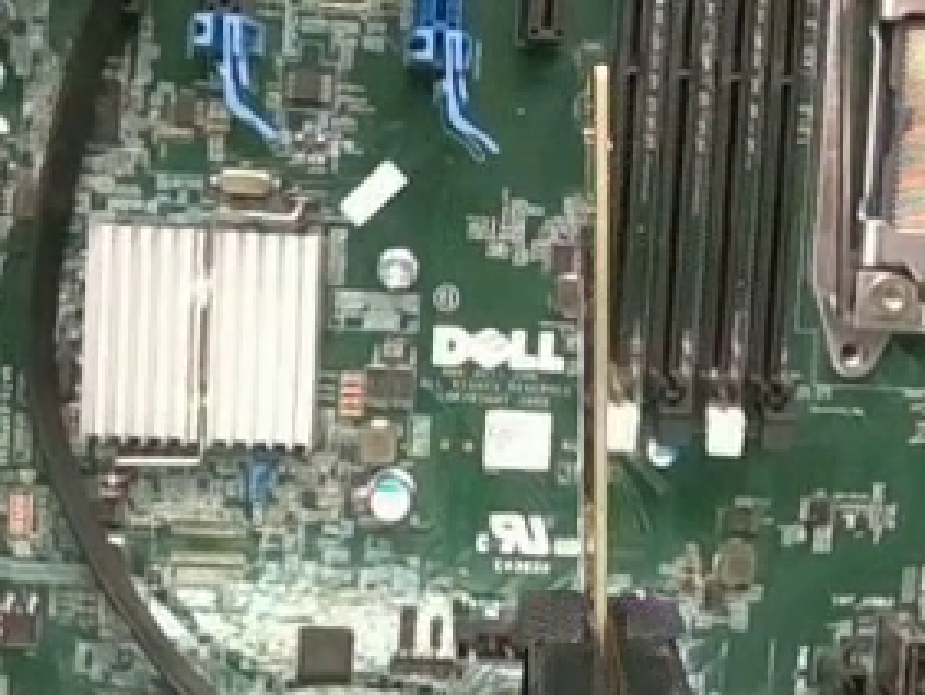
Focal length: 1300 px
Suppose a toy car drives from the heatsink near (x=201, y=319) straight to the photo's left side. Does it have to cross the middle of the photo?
no
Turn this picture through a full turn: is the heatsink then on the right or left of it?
left
